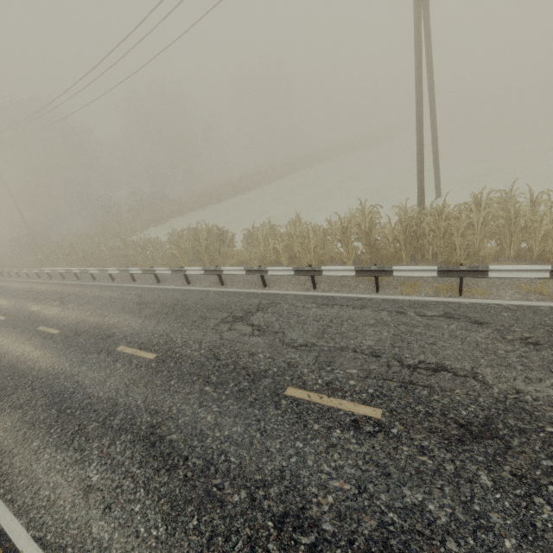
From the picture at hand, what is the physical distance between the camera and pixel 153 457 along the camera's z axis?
4.91 meters

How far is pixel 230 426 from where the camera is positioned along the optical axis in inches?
198

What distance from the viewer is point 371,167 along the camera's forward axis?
2939cm

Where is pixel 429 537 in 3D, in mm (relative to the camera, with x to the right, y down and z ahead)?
(1730, 2949, 3119)

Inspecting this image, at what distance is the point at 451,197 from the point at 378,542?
1677 cm

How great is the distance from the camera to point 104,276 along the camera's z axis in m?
16.6

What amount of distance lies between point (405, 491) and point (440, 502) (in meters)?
0.38

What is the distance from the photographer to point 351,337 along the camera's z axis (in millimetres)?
6305

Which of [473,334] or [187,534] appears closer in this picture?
[187,534]

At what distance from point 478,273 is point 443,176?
1660 centimetres

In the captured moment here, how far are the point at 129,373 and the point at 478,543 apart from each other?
7321mm

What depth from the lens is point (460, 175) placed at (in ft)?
61.3

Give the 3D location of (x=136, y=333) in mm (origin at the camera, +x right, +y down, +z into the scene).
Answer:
(-4527, 1852, 8914)

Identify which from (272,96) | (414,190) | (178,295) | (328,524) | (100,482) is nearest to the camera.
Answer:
(328,524)

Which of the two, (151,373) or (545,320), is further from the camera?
(151,373)

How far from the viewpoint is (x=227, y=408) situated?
17.7 feet

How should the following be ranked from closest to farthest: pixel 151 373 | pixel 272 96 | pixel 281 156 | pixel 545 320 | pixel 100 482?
pixel 100 482, pixel 545 320, pixel 151 373, pixel 272 96, pixel 281 156

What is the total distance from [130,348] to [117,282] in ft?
26.3

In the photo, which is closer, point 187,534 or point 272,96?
point 187,534

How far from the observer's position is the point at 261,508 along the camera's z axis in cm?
380

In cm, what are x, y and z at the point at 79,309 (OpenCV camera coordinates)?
(-865, 146, 1212)

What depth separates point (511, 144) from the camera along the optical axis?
901 inches

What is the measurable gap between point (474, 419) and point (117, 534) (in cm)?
547
